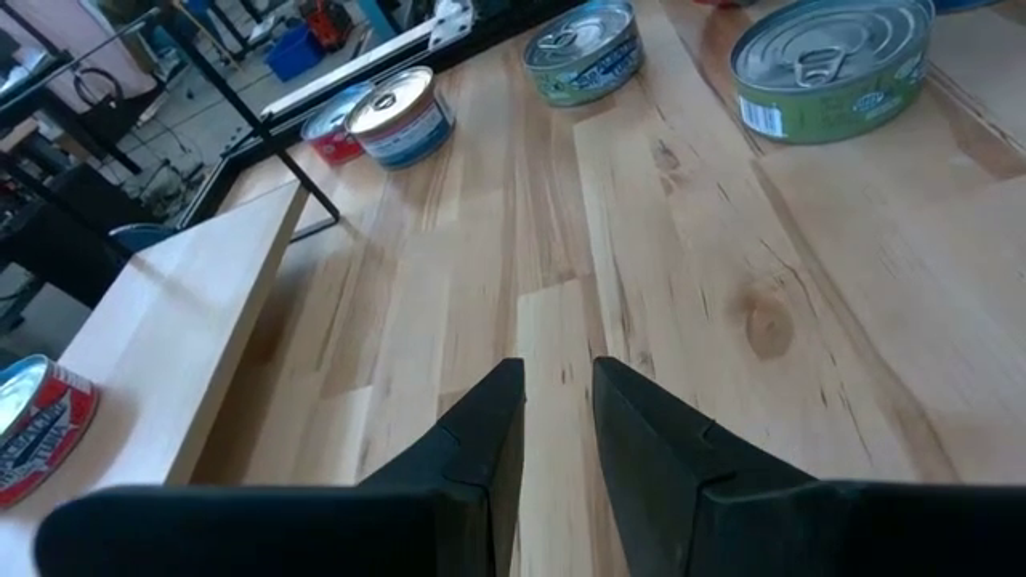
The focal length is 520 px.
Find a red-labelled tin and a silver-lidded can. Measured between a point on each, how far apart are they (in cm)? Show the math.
Red-labelled tin: at (48, 398), depth ≈ 29.1 cm
Silver-lidded can: at (585, 53), depth ≈ 35.2 cm
Gap in the image plane ≈ 38.3 cm
Depth gap = 35.2 − 29.1 = 6.1 cm
Straight-line distance = √(gap in the image plane² + depth gap²) = √(38.3² + 6.1²) = 38.8 cm
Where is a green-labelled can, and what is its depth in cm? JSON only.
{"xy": [828, 58], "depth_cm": 24.2}
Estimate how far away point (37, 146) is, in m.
3.207
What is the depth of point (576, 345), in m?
0.242
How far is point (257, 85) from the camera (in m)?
4.515
